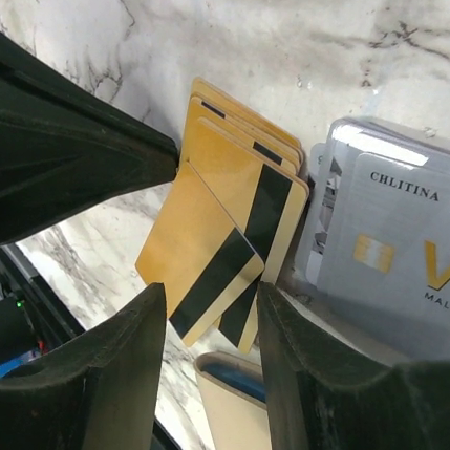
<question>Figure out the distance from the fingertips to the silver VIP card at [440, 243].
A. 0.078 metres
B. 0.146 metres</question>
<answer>A. 0.078 metres</answer>
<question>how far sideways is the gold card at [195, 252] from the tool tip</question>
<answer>0.007 metres left.</answer>
